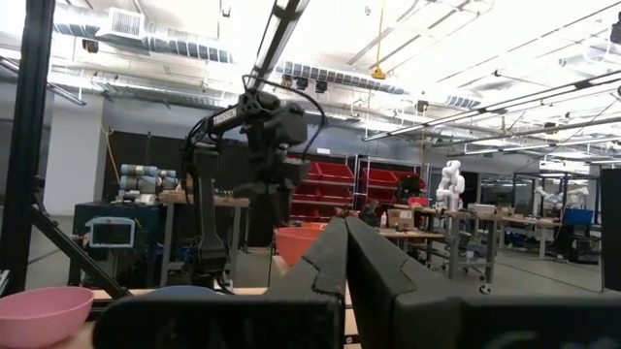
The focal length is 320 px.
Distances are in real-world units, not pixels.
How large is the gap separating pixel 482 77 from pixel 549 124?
175.2 cm

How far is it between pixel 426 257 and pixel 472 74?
8.418 feet

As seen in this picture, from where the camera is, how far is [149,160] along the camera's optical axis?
4.018m

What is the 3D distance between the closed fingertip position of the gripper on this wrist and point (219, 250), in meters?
0.687

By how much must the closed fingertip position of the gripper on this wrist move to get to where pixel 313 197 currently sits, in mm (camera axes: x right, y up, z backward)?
(17, -261, -4144)

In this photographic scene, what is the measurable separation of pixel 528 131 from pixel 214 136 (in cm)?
580.4

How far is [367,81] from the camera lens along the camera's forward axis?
424.8 cm

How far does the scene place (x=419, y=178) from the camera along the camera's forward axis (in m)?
4.943

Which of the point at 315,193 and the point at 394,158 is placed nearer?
the point at 315,193

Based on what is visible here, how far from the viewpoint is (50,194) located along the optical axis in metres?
4.654

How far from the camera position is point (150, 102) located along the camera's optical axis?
16.823 ft

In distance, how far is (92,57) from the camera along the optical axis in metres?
4.216

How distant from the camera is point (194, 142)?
751 millimetres

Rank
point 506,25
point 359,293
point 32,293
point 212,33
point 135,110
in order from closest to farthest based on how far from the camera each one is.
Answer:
1. point 359,293
2. point 32,293
3. point 506,25
4. point 212,33
5. point 135,110

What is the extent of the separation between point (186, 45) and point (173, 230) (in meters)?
2.232

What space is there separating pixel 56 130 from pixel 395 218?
515.2cm

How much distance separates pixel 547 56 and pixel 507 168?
2.308 metres

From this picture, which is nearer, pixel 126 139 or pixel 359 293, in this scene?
pixel 359 293

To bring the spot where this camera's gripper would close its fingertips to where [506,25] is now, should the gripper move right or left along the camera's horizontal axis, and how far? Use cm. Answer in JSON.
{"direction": "right", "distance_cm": 202.4}

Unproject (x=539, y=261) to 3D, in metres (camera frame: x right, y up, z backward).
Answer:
(3.768, -1.406, -5.174)

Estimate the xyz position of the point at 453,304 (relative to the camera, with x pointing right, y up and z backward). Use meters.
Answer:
(0.018, -0.016, -0.039)

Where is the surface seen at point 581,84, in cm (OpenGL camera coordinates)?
(253.6, 86.3, -293.3)

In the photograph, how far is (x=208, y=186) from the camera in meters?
0.774

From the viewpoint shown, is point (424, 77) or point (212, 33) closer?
point (212, 33)

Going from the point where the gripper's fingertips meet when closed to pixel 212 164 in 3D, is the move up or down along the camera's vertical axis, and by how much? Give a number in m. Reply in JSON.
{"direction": "up", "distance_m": 0.049}

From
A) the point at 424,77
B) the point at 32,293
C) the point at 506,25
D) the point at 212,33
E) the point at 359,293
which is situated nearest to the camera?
the point at 359,293

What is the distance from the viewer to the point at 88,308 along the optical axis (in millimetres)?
569
